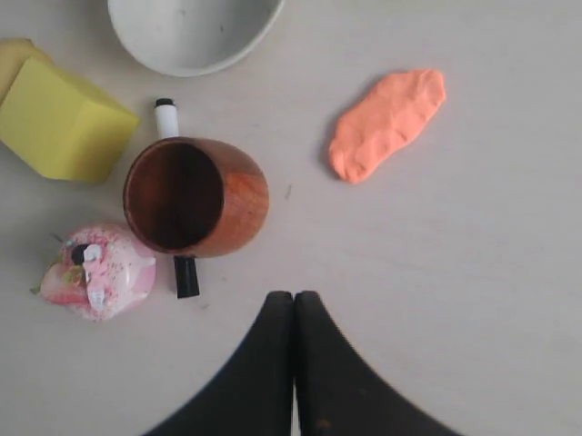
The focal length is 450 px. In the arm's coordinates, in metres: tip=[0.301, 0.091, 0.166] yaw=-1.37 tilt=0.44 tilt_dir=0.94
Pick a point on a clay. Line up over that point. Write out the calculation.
Clay: pixel (395, 113)
Spot straight below the gripper: (372, 244)
Error right in the image ≈ 0.013 m
Error up in the image ≈ 0.085 m
Image right, in the arm's axes = (cos(yaw), sin(yaw)) = (cos(-1.37), sin(-1.37)) = (0.199, -0.980)
Image up, in the arm's axes = (-sin(yaw), cos(yaw)) = (0.980, 0.199)
Move = error right * image right + error up * image up = 0.013 * (0.199, -0.980) + 0.085 * (0.980, 0.199) = (0.086, 0.004) m
Goal = tip + move = (0.301, 0.091) + (0.086, 0.004) = (0.387, 0.095) m
Distance to move = sqrt(0.086^2 + 0.004^2) = 0.086 m
Lined up already (within 0.02 m)? 0.086 >= 0.02, so no
